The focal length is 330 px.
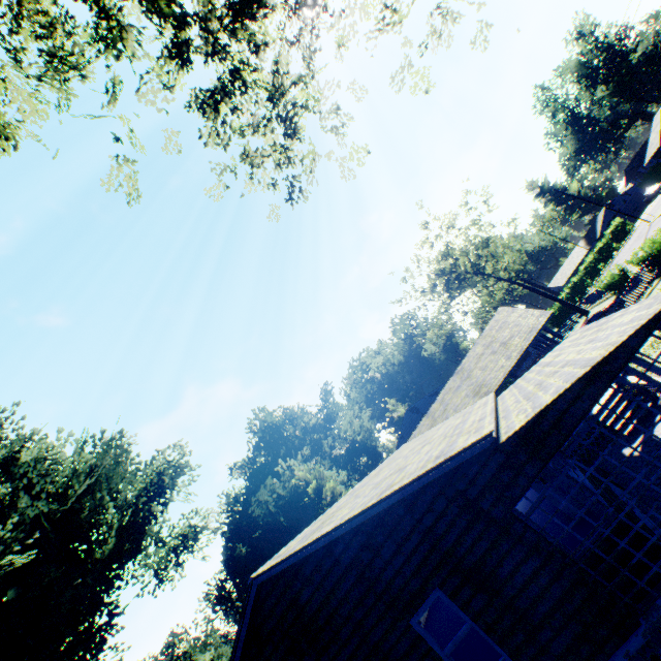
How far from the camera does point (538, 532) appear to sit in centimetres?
615

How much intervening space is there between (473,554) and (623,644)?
2.40m

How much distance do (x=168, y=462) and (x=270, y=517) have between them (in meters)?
16.3

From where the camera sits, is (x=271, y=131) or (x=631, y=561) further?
(x=271, y=131)

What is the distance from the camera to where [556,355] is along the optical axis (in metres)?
10.8

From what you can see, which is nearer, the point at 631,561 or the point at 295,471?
the point at 631,561

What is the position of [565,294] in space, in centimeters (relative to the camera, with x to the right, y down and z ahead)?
(4079, -619, 5738)

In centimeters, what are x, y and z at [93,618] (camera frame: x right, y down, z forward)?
(-2034, 2468, 2836)

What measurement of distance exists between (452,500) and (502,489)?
1.17 meters

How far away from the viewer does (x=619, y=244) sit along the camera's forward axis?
56.2 m

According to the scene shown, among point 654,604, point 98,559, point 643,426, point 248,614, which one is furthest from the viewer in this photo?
point 98,559

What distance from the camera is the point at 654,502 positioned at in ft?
29.0

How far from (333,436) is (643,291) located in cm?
4149

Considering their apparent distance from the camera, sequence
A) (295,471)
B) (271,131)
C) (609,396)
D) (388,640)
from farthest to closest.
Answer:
(295,471)
(609,396)
(271,131)
(388,640)

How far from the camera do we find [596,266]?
56.0m

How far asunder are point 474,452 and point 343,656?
5750mm

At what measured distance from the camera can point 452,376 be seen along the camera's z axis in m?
21.0

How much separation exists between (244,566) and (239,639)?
37.9 m

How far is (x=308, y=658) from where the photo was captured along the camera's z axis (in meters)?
7.84

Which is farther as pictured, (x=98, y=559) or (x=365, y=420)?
(x=365, y=420)

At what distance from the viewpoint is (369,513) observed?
7004 millimetres

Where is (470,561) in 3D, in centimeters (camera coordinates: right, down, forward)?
(277, 458, 655)

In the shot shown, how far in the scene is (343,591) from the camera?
300 inches
